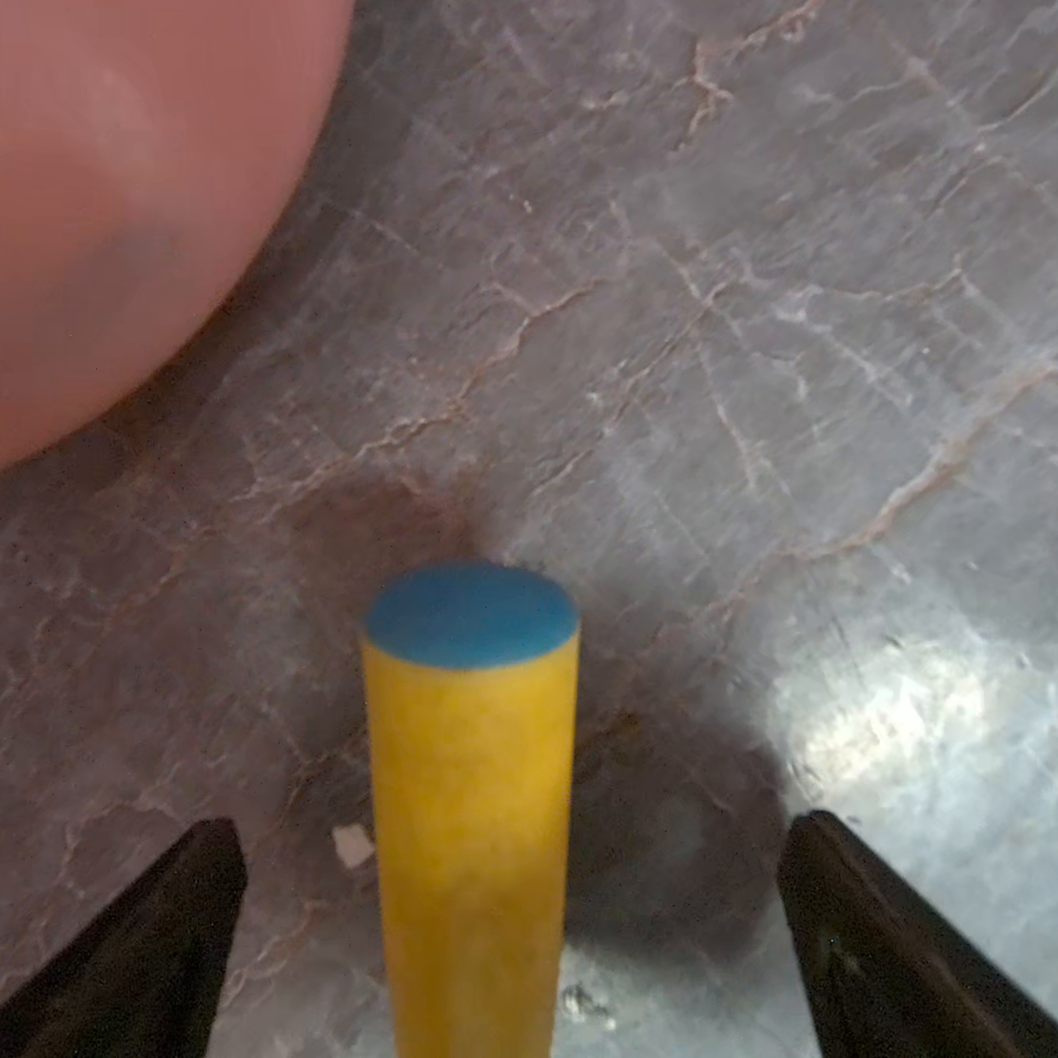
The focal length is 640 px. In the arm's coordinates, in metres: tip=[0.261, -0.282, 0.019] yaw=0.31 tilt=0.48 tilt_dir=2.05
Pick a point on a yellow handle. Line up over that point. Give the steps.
Yellow handle: at (464, 854)
Going straight down, the gripper lands at: (512, 845)
Gap right in the picture ≈ -0.004 m
Gap up in the picture ≈ 0.012 m
Picture right, in the arm's axes = (cos(yaw), sin(yaw)) = (cos(0.31), sin(0.31)) = (0.952, 0.305)
Picture up, in the arm's axes = (-sin(yaw), cos(yaw)) = (-0.305, 0.952)
Move = gap right × picture right + gap up × picture up = -0.004 × (0.952, 0.305) + 0.012 × (-0.305, 0.952) = (-0.007, 0.010) m
Target = tip + move = (0.261, -0.282) + (-0.007, 0.010) = (0.254, -0.272) m
Distance to move = √((-0.007)² + 0.010²) = 0.012 m
Lined up to begin with (within 0.02 m)? 0.012 < 0.02, so yes
